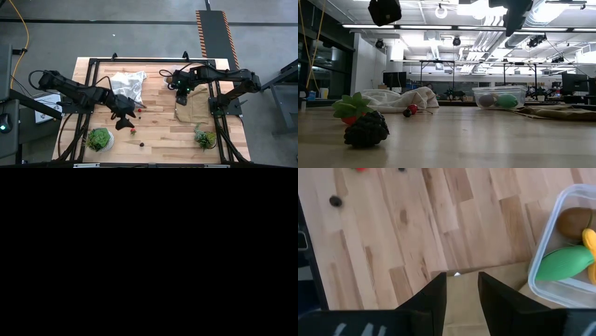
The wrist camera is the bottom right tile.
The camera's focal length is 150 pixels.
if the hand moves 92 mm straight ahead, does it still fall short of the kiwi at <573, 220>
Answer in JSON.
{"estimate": true}
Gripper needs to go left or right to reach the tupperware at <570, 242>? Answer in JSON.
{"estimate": "right"}
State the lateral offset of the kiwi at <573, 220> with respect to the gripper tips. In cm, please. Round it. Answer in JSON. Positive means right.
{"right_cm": 18}
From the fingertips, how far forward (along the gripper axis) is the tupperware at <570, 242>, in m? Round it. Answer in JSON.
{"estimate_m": 0.16}
